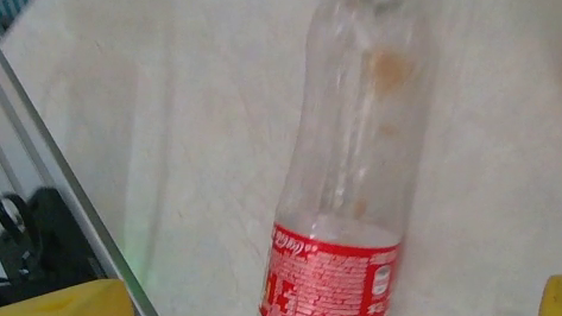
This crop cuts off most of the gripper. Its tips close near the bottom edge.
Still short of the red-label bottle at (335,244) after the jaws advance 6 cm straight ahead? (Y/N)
Y.
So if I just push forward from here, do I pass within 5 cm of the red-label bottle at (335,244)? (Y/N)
N.
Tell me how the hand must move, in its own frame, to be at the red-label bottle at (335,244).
Right by 0.2 cm, then down by 6.5 cm, then forward by 9.4 cm.
